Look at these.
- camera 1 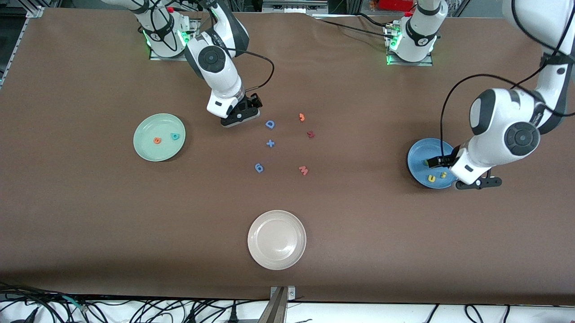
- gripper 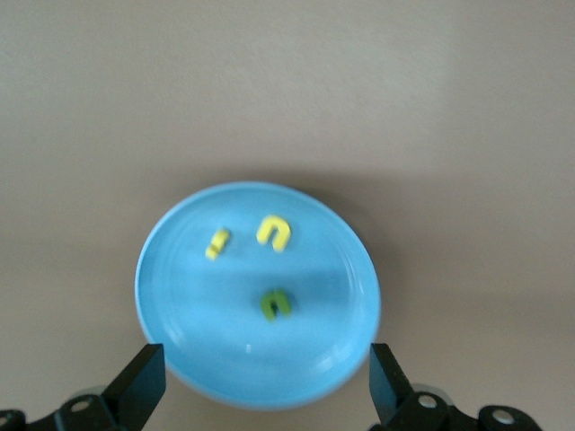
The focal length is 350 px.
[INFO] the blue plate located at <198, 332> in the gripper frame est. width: 195 millimetres
